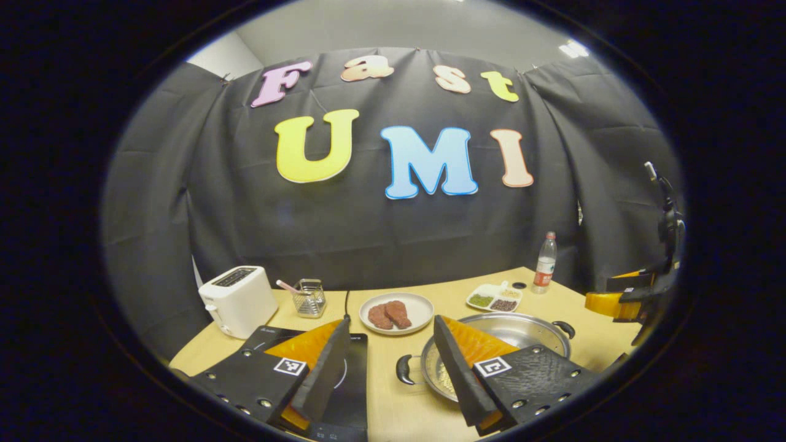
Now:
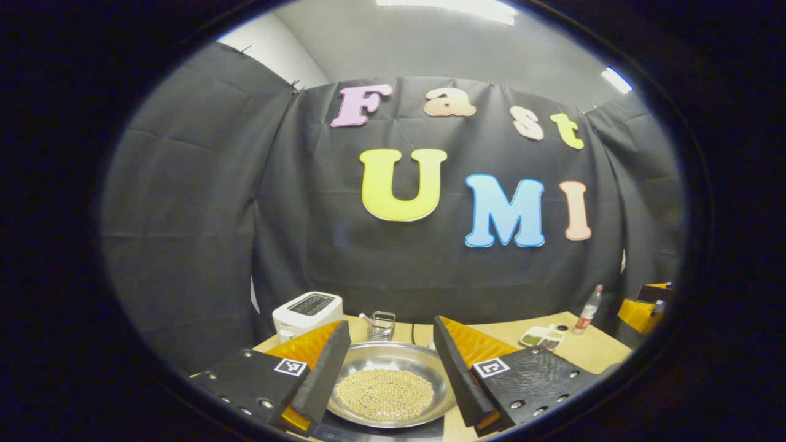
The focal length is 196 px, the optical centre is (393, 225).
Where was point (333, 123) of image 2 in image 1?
[253, 103]
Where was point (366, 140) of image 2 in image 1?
[283, 113]
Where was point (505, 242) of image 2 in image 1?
[430, 191]
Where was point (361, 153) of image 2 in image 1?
[276, 125]
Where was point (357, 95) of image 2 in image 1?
[278, 75]
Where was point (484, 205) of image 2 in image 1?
[402, 156]
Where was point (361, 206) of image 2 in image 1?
[277, 174]
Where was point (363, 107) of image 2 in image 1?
[282, 84]
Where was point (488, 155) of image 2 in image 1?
[406, 109]
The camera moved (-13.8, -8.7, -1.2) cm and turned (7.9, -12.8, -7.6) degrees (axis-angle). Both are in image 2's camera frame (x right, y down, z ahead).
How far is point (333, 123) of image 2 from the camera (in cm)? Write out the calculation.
Match in image 1: (253, 103)
Lens distortion: too large to triangulate
Estimated depth ≈ 82.1 cm
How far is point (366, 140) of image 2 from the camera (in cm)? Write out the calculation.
Match in image 1: (283, 113)
Lens distortion: too large to triangulate
Estimated depth ≈ 78.4 cm
